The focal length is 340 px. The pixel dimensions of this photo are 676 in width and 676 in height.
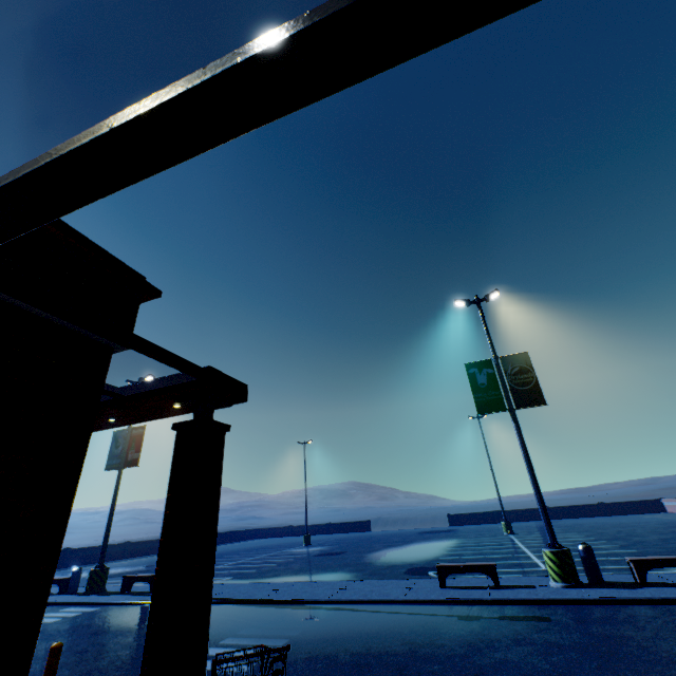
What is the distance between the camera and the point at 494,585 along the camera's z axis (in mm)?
10031

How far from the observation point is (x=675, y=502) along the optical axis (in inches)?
1453

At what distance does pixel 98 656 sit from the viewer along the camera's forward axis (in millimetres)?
7336

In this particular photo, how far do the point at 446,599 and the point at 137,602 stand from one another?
1082 centimetres

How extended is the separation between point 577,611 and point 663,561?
3.42 meters

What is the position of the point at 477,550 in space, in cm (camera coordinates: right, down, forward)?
(800, 1217, 1933)

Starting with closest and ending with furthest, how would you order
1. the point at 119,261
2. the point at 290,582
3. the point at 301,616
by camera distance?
the point at 119,261 < the point at 301,616 < the point at 290,582

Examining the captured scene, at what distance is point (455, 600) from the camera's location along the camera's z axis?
907 cm

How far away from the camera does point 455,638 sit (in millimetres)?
6750

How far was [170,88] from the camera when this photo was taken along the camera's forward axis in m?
1.52

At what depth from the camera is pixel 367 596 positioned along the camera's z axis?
10.2 m

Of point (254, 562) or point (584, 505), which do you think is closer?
point (254, 562)

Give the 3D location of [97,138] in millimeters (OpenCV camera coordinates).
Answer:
(-1136, -941, 1598)

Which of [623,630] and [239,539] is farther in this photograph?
[239,539]

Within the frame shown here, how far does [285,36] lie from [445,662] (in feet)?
27.1

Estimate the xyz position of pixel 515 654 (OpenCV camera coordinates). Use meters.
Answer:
(3.07, 5.46, 5.84)

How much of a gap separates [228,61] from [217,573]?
76.4ft

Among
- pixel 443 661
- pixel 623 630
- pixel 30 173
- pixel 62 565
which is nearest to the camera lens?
pixel 30 173

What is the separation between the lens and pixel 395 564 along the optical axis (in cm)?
1673

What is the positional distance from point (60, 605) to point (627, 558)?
64.7 ft

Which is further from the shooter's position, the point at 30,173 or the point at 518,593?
the point at 518,593

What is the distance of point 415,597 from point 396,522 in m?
54.0

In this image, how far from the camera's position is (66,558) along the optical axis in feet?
96.9
